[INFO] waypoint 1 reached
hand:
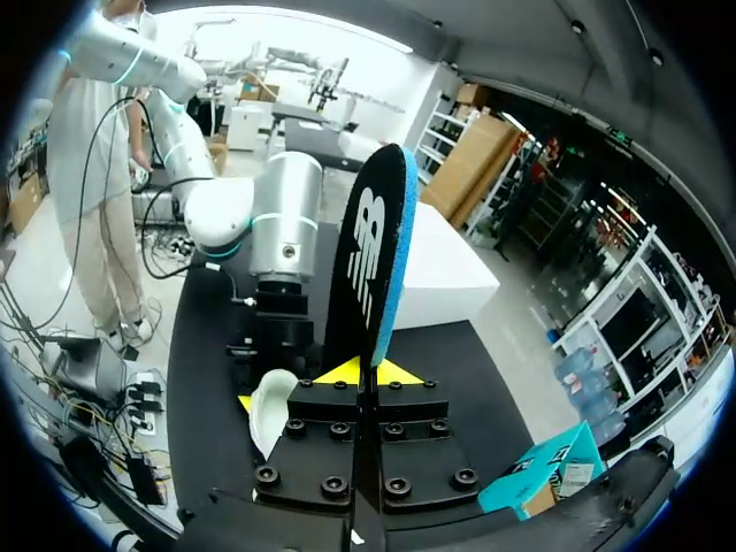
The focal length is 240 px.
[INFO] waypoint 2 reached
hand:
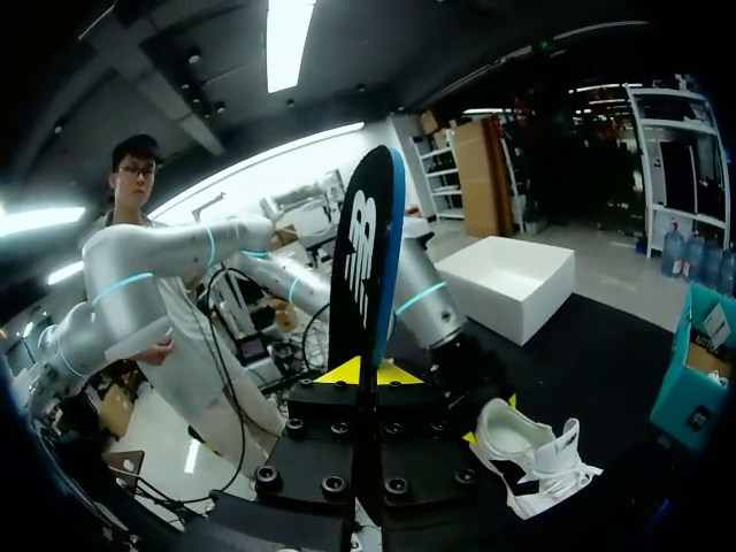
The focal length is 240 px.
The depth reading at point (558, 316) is fifty-two centimetres.
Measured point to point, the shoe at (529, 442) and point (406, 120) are five hundred seventy-two centimetres apart.
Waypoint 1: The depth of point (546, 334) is two hundred twenty-three centimetres.
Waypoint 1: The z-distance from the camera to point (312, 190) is thirty-three centimetres.
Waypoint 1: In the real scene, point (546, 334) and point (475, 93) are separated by four hundred twelve centimetres, point to point.
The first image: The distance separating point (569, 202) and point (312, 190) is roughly five hundred ten centimetres.
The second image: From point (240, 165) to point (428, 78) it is three hundred eighty-seven centimetres.
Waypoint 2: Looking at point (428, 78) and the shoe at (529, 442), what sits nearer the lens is the shoe at (529, 442).
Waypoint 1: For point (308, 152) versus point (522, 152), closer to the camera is point (308, 152).
